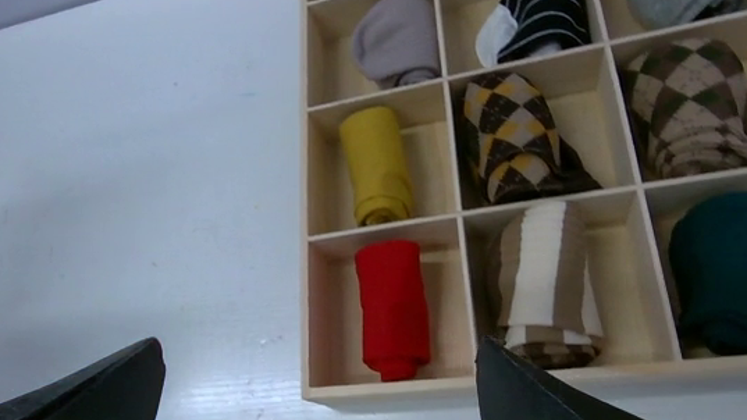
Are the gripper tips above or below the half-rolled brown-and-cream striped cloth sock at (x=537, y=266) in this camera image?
The gripper tips appear below the half-rolled brown-and-cream striped cloth sock at (x=537, y=266) in the camera image.
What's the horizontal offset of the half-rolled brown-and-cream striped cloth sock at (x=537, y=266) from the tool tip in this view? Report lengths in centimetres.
Something like 12.5 centimetres to the right.
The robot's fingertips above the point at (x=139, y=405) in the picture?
Yes.
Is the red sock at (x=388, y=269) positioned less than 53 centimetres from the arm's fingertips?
Yes.
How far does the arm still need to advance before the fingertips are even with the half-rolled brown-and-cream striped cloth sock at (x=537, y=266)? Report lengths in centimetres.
About 14.0 centimetres, forward only.
